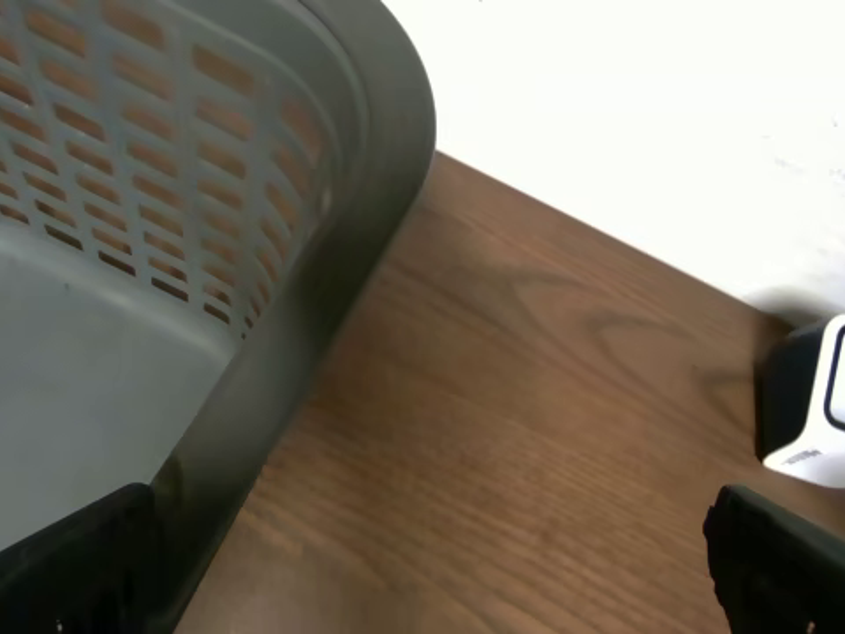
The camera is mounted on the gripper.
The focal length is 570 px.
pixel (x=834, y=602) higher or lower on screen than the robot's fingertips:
lower
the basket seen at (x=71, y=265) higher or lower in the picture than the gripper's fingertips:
higher
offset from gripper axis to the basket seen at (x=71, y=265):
left 235 mm, down 61 mm
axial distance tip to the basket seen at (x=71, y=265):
280 mm
